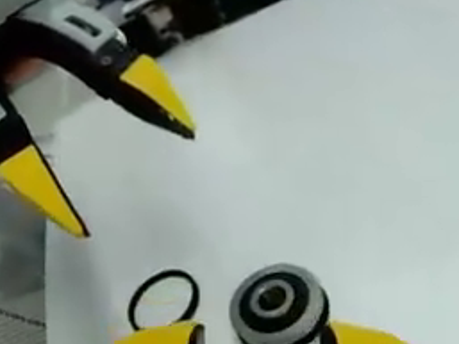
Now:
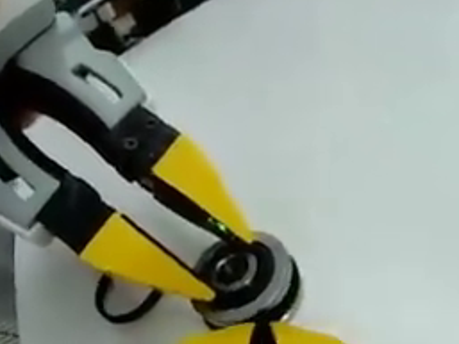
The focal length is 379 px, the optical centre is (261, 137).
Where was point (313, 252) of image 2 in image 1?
[338, 285]
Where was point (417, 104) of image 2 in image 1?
[447, 151]
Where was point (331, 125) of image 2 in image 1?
[365, 163]
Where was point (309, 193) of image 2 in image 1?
[339, 228]
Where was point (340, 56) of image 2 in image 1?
[378, 91]
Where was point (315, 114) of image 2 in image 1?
[350, 150]
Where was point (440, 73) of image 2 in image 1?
out of view
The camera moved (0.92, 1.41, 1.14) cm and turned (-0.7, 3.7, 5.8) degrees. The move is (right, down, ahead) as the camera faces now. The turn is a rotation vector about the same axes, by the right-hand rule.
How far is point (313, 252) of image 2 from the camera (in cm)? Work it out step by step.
Match in image 1: (338, 285)
Lens distortion: too large to triangulate
Estimated depth: about 15.2 cm
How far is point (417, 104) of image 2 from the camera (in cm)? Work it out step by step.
Match in image 1: (447, 151)
Lens distortion: too large to triangulate
Estimated depth: about 20.1 cm
